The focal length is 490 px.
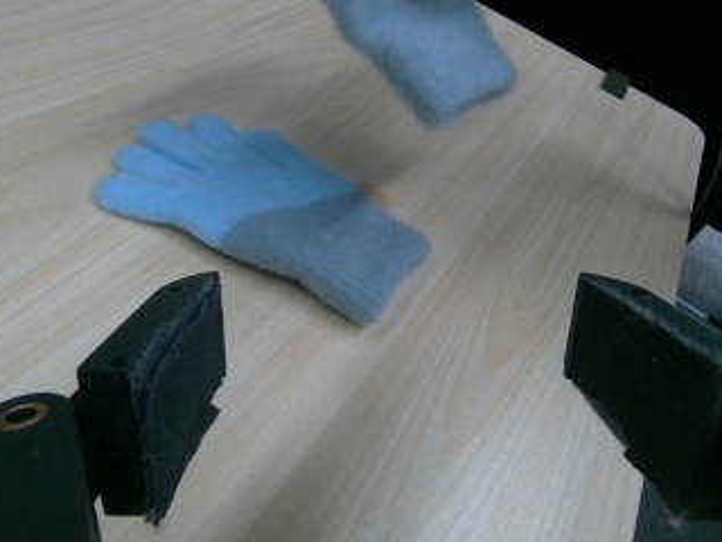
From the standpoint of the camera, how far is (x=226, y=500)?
0.139 metres

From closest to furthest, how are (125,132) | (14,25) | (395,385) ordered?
1. (395,385)
2. (125,132)
3. (14,25)

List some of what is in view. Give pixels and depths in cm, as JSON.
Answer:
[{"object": "light blue knit glove", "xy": [260, 213], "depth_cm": 19.6}, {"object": "hanging glove", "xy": [427, 53], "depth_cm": 14.8}]

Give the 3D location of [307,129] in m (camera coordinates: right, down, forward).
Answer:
(-0.028, -0.075, 0.259)

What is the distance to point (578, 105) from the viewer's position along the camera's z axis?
1.226ft

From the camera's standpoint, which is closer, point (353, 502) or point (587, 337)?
point (587, 337)

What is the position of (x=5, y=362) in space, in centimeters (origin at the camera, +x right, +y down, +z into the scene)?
(-10.7, 2.8, 14.5)

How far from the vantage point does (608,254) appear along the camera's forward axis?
10.39 inches

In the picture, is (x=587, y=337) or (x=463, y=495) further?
(x=463, y=495)

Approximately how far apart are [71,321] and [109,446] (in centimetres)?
11.2

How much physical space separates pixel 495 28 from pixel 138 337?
17.44 inches

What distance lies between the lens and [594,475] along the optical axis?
0.177m

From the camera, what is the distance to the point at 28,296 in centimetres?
16.0

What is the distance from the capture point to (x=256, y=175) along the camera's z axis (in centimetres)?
21.3

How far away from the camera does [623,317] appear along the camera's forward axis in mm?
81

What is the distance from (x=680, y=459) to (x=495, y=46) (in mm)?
140

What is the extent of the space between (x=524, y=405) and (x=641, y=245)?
14.8 cm

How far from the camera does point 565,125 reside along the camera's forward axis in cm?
34.6
